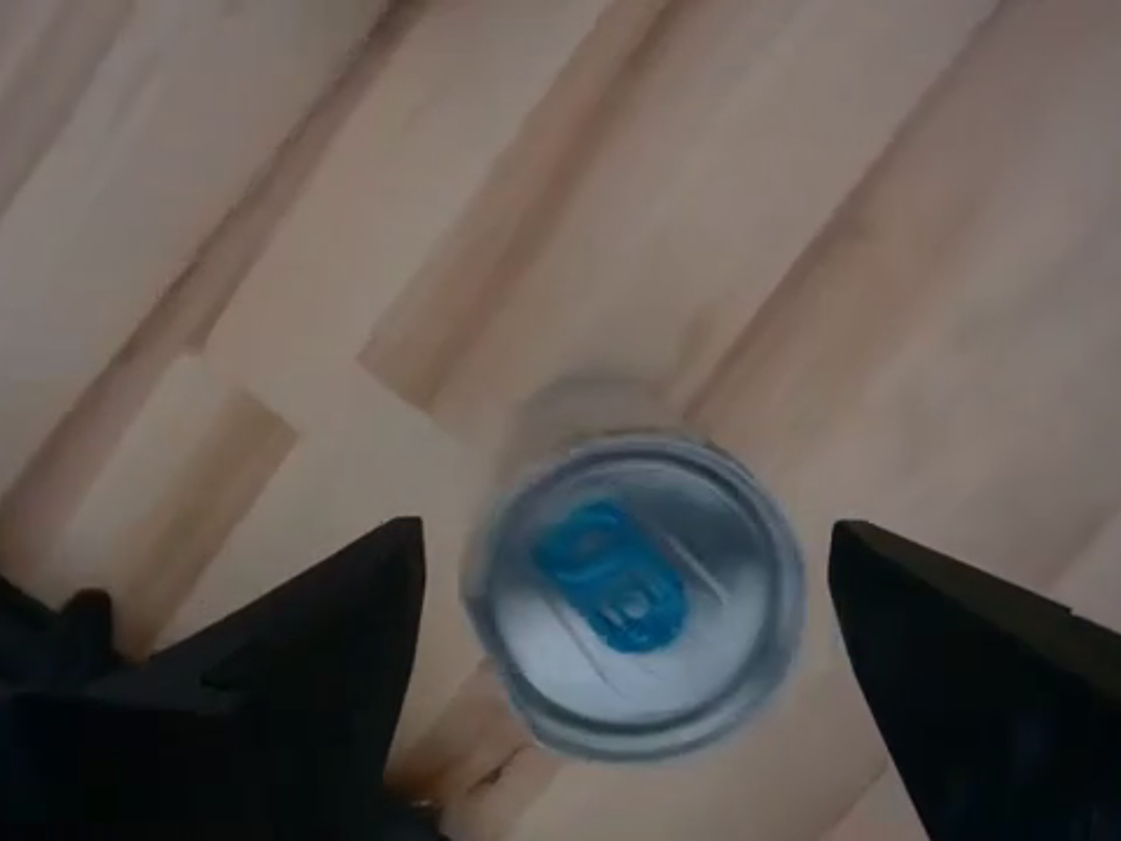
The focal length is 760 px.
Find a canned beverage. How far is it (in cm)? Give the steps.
Location: (634, 571)
Edges: (501, 500), (768, 696)
Apparent size = sqrt((768 - 501)^2 + (696 - 500)^2) = 331 px
Actual size: about 5.2 cm
Depth = focal length * actual size / apparent size = 760 * 5.2 / 331 = 11.9 cm
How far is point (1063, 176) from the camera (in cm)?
23.6
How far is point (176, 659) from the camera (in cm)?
6.3
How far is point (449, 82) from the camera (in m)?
0.229
